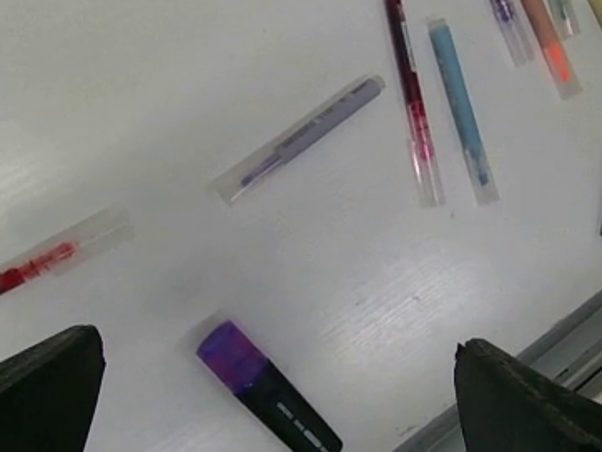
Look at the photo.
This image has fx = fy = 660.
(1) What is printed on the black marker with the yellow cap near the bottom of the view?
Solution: The cap of the black marker near the bottom is purple rather than yellow, and the pale lettering on its barrel is too blurred to read.
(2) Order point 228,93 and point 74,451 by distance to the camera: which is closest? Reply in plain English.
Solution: Point 74,451, it seems.
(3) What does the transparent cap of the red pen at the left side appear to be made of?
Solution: It appears to be made of clear plastic.
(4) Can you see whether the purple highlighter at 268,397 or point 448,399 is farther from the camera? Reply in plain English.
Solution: That's point 448,399.
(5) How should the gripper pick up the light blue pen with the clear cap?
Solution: It should grasp the pen gently across the middle of its barrel so that the cap is not pulled off.
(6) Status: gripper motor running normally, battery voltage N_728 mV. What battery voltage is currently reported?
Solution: N_728 mV
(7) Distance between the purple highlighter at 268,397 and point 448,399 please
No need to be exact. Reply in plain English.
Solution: ~5 in
